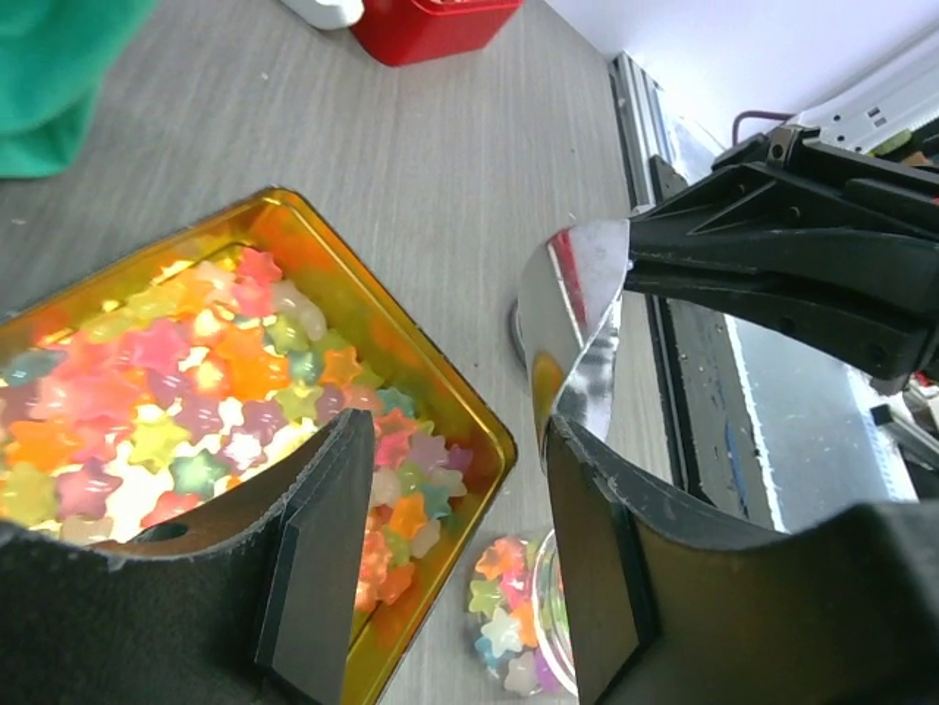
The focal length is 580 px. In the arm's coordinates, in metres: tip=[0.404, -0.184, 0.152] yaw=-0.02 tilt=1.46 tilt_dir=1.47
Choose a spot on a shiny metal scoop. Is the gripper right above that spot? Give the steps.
Shiny metal scoop: at (565, 322)
Where the gripper would land: (271, 535)
Error right in the picture: about 0.025 m
Error up in the picture: about 0.034 m
Picture right, in the arm's axes = (cos(yaw), sin(yaw)) = (cos(-0.02), sin(-0.02)) = (1.000, -0.020)
Picture up, in the arm's axes = (-sin(yaw), cos(yaw)) = (0.020, 1.000)
Move = error right * picture right + error up * picture up = 0.025 * (1.000, -0.020) + 0.034 * (0.020, 1.000) = (0.026, 0.034) m
Target = tip + move = (0.404, -0.184) + (0.026, 0.034) = (0.430, -0.150) m
Length of the move = sqrt(0.026^2 + 0.034^2) = 0.043 m
Lined up (within 0.02 m)? 0.043 >= 0.02, so no
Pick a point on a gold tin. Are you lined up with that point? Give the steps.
Gold tin: at (275, 221)
Where the gripper would land: (271, 535)
Error right in the picture: about -0.037 m
Error up in the picture: about 0.127 m
Picture right, in the arm's axes = (cos(yaw), sin(yaw)) = (cos(-0.02), sin(-0.02)) = (1.000, -0.020)
Picture up, in the arm's axes = (-sin(yaw), cos(yaw)) = (0.020, 1.000)
Move = error right * picture right + error up * picture up = -0.037 * (1.000, -0.020) + 0.127 * (0.020, 1.000) = (-0.034, 0.128) m
Target = tip + move = (0.404, -0.184) + (-0.034, 0.128) = (0.370, -0.056) m
Length of the move = sqrt((-0.034)^2 + 0.128^2) = 0.132 m
Lined up (within 0.02 m)? 0.132 >= 0.02, so no
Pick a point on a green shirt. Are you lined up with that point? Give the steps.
Green shirt: at (60, 44)
Where the gripper would land: (271, 535)
Error right in the picture: about -0.122 m
Error up in the picture: about 0.122 m
Picture right, in the arm's axes = (cos(yaw), sin(yaw)) = (cos(-0.02), sin(-0.02)) = (1.000, -0.020)
Picture up, in the arm's axes = (-sin(yaw), cos(yaw)) = (0.020, 1.000)
Move = error right * picture right + error up * picture up = -0.122 * (1.000, -0.020) + 0.122 * (0.020, 1.000) = (-0.120, 0.124) m
Target = tip + move = (0.404, -0.184) + (-0.120, 0.124) = (0.284, -0.060) m
Length of the move = sqrt((-0.120)^2 + 0.124^2) = 0.173 m
Lined up (within 0.02 m)? 0.173 >= 0.02, so no
